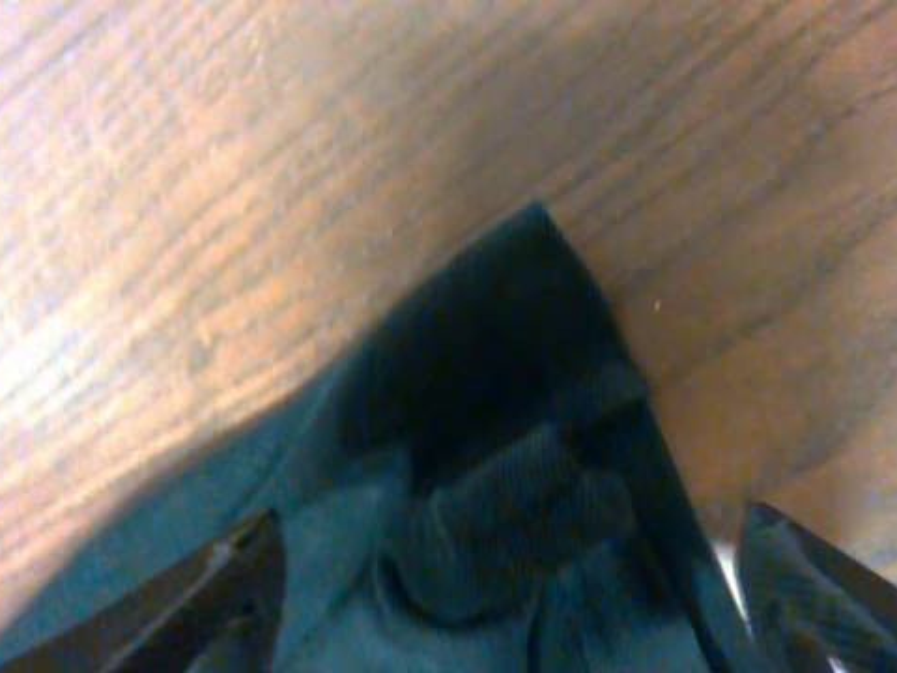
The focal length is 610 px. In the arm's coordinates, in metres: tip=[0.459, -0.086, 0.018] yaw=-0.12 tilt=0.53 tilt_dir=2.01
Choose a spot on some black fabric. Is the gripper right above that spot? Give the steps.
Black fabric: at (460, 466)
Spot straight below the gripper: (539, 519)
Error right in the image: about -0.016 m
Error up in the image: about 0.009 m
Image right, in the arm's axes = (cos(yaw), sin(yaw)) = (cos(-0.12), sin(-0.12)) = (0.993, -0.120)
Image up, in the arm's axes = (-sin(yaw), cos(yaw)) = (0.120, 0.993)
Move = error right * image right + error up * image up = -0.016 * (0.993, -0.120) + 0.009 * (0.120, 0.993) = (-0.015, 0.011) m
Goal = tip + move = (0.459, -0.086) + (-0.015, 0.011) = (0.444, -0.075) m
Distance to move = sqrt((-0.015)^2 + 0.011^2) = 0.019 m
Lined up (within 0.02 m)? 0.019 < 0.02, so yes
